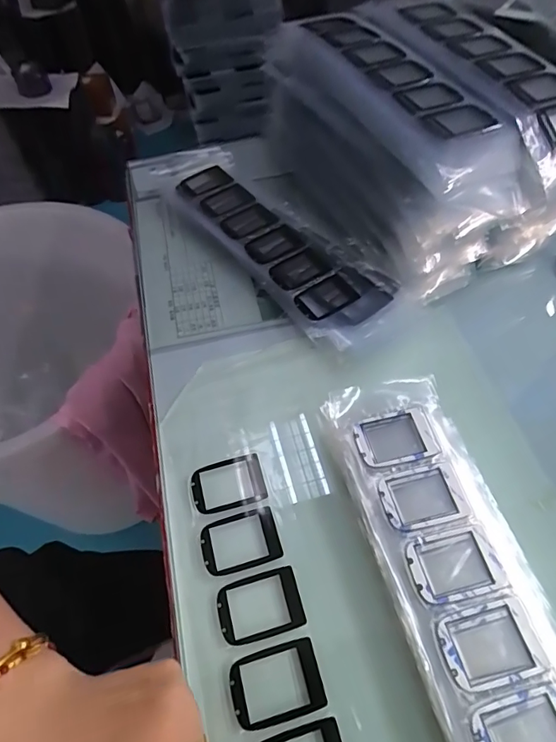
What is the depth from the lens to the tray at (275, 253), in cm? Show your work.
Edge pixels: (190, 152), (370, 317)
Real span across the view ≈ 24.4 cm
Apparent span = sqrt((370 - 190)^2 + (317 - 152)^2) = 244 px
Focal length ≈ 460 px
Depth = focal length * real span / apparent span = 460 * 24.4 / 244 = 46.0 cm
